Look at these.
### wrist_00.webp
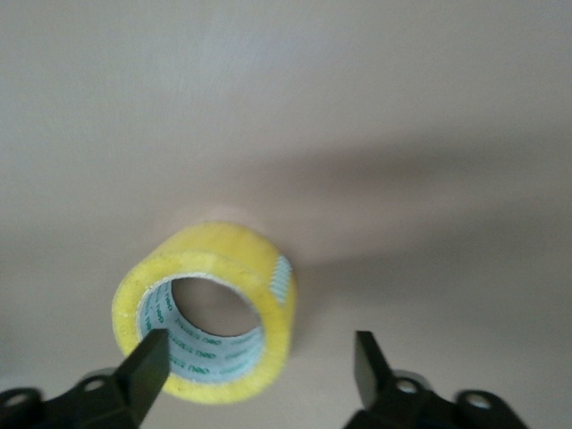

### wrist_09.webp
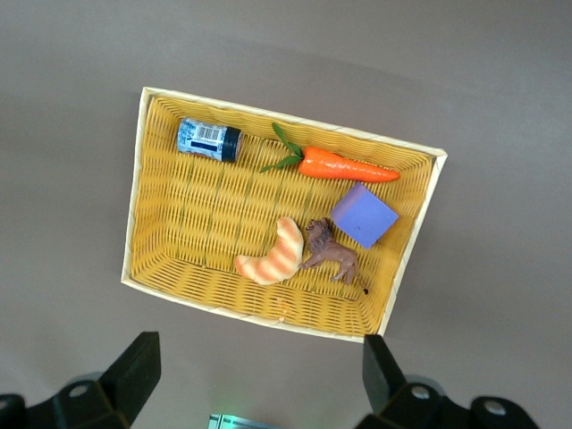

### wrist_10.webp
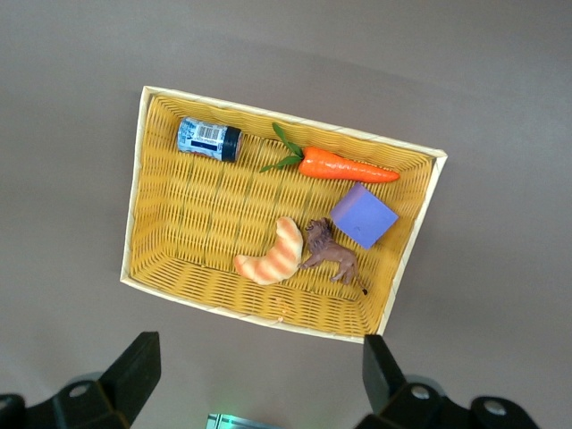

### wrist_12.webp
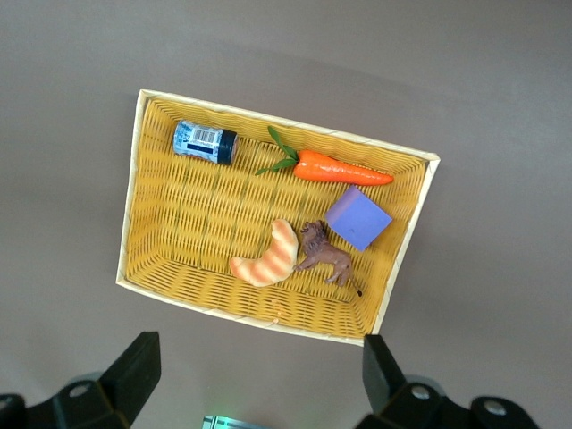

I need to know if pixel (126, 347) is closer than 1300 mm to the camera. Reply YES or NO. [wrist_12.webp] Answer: YES
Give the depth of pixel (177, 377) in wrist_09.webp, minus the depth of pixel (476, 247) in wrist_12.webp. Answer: 84 mm
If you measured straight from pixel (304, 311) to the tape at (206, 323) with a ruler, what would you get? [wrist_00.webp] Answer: 69 mm
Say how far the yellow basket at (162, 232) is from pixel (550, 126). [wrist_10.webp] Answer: 576 mm
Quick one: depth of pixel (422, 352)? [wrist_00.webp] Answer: 248 mm
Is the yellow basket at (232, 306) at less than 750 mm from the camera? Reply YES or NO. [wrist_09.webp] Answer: YES
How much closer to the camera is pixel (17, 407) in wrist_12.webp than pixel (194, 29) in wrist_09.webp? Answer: 359 mm
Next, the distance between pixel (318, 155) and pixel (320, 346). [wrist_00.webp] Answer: 140 mm
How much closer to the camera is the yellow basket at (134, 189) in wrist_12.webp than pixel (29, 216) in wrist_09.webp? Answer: 77 mm
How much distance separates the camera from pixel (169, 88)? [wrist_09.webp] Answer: 478 mm
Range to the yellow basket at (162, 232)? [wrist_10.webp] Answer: 534 mm
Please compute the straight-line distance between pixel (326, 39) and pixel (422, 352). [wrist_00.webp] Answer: 219 mm
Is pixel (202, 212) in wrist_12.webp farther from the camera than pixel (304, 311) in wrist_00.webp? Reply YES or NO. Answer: YES
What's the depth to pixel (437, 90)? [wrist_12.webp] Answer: 469 mm
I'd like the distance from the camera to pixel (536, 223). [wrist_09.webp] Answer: 502 mm
